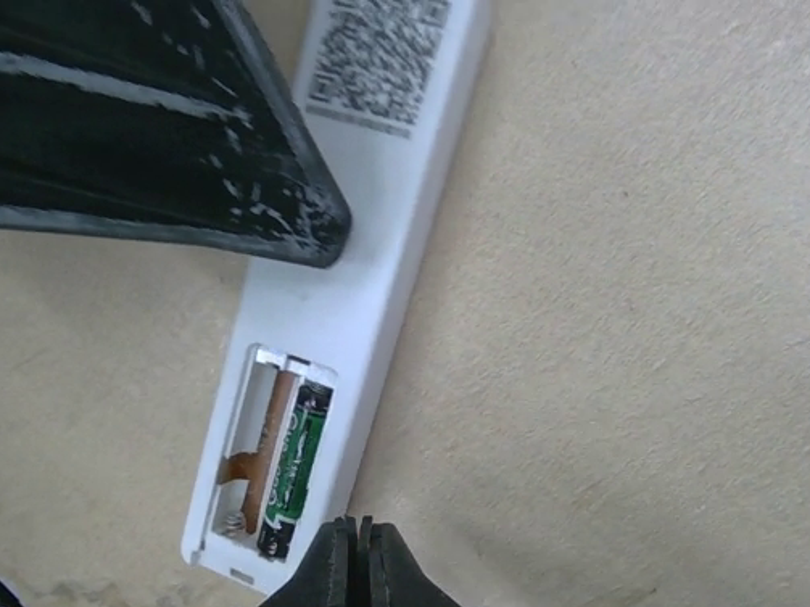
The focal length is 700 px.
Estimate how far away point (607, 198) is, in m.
0.16
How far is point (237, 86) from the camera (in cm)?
11.7
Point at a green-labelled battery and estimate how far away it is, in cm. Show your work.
Position in the image: (289, 490)
Opposite edges: (270, 558), (318, 384)
Apparent size = √((318 − 270)² + (558 − 384)²) = 180 px
Actual size ≈ 4.6 cm
Distance = focal length × actual size ÷ apparent size = 700 × 4.6 ÷ 180 = 17.9 cm
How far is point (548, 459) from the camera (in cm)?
16.8
